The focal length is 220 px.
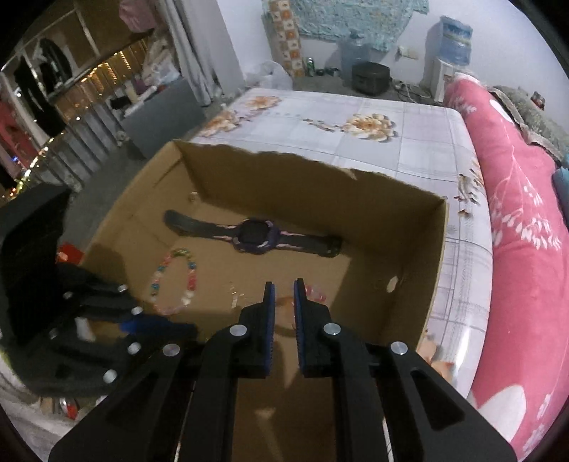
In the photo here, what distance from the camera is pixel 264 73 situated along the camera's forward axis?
136.1 cm

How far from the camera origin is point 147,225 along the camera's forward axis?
9.46 inches

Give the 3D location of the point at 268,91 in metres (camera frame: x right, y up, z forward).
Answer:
(-0.039, 0.387, 0.496)

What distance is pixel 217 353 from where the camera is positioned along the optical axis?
65mm

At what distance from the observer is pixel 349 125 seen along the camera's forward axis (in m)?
0.357

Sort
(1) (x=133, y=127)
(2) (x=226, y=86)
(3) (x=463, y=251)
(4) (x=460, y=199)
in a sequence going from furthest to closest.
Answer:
(2) (x=226, y=86) → (1) (x=133, y=127) → (4) (x=460, y=199) → (3) (x=463, y=251)

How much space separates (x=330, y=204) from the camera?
7.58 inches

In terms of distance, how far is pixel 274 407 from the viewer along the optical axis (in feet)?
0.544

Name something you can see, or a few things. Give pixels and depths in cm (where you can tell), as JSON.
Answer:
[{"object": "open cardboard box", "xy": [302, 192], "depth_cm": 19.8}, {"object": "multicoloured bead bracelet", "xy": [174, 281]}, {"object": "pink blanket", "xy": [516, 213]}, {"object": "floral sheet", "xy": [373, 135], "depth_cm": 33.0}, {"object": "dark purple watch", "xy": [254, 236], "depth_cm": 25.0}]

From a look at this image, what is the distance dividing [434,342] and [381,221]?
0.135 m

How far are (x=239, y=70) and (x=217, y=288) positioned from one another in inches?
68.33

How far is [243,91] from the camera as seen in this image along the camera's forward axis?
4.452 ft

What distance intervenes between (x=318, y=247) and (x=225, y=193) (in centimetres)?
13.6

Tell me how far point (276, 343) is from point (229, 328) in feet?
0.464

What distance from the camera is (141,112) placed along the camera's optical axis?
1017mm

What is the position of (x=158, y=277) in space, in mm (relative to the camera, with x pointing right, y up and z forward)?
(-175, -60, 266)

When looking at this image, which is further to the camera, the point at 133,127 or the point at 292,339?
the point at 133,127

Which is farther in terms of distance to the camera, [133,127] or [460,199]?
[133,127]
